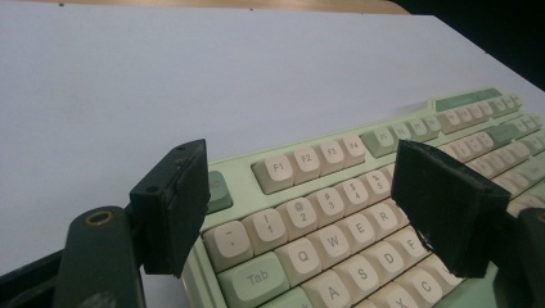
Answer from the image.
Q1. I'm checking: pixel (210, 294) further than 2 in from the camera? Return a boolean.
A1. true

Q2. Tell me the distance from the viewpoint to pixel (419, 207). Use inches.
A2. Roughly 3.5 in from the viewpoint.

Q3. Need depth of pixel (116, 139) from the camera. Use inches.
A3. Estimated at 7.1 in.

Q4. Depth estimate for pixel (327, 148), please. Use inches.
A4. Approximately 6.6 in.

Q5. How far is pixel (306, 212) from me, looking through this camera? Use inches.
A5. Around 5.5 in.

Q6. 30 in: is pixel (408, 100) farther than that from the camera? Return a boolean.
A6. false

